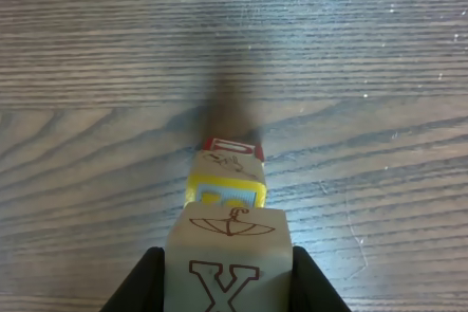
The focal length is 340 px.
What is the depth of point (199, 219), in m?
0.09
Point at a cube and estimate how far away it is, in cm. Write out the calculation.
Pixel: (228, 255)
Edges: (164, 268), (290, 271)
Apparent size = √((290 − 164)² + (271 − 268)²) = 126 px
Physical size ≈ 3.0 cm
Distance = focal length × physical size ÷ apparent size = 340 × 3.0 ÷ 126 = 8.1 cm
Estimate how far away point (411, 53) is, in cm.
16.7
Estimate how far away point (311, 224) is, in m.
0.19
